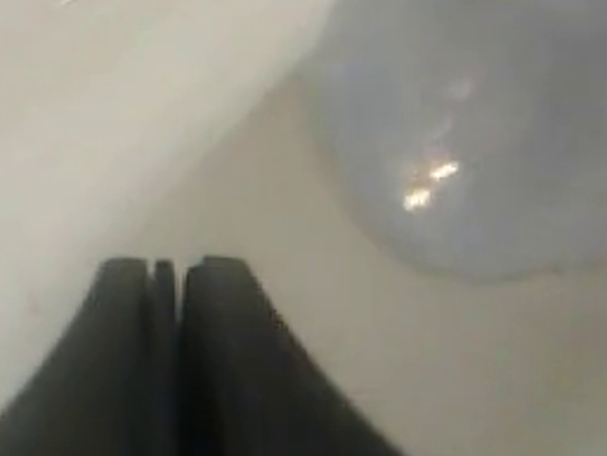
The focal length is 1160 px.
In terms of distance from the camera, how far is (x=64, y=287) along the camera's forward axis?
8.25 inches

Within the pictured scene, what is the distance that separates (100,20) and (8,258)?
0.057 meters

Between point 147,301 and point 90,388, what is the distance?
1.7cm

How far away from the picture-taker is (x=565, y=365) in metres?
0.225

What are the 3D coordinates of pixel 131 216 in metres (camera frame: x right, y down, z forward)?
(-0.032, -0.002, 0.219)

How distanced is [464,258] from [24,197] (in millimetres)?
84

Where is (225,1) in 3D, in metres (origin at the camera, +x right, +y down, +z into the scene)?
(-0.017, -0.049, 0.246)

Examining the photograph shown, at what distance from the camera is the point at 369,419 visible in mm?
212

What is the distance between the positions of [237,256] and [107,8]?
2.44 inches

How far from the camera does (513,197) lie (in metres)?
0.213

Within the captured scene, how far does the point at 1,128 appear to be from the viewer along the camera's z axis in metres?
0.221

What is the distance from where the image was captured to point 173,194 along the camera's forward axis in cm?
22.3

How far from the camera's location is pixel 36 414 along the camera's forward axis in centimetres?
8.4

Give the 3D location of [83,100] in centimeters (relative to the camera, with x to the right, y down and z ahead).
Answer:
(-4.4, -2.5, 22.8)

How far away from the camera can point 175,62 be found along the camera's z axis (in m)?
0.237

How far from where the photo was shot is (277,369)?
0.093 metres

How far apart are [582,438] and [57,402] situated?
0.495 feet
